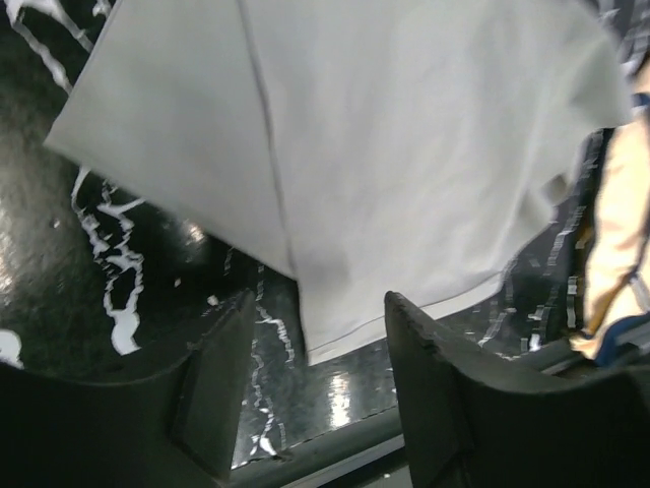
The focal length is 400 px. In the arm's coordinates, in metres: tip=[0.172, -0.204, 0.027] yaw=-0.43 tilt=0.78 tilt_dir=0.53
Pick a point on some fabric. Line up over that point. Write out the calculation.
Fabric: at (376, 146)
Going straight down, the gripper lands at: (299, 284)
Error right in the image ≈ 0.035 m
Error up in the image ≈ 0.056 m
Image right, in the arm's axes = (cos(yaw), sin(yaw)) = (cos(-0.43), sin(-0.43)) = (0.909, -0.417)
Image up, in the arm's axes = (-sin(yaw), cos(yaw)) = (0.417, 0.909)
Move = error right × image right + error up × image up = 0.035 × (0.909, -0.417) + 0.056 × (0.417, 0.909) = (0.055, 0.036) m
Goal = tip + move = (0.172, -0.204) + (0.055, 0.036) = (0.227, -0.168) m
Length of the move = √(0.055² + 0.036²) = 0.066 m
Lined up to begin with (within 0.02 m)? 0.066 ≥ 0.02, so no
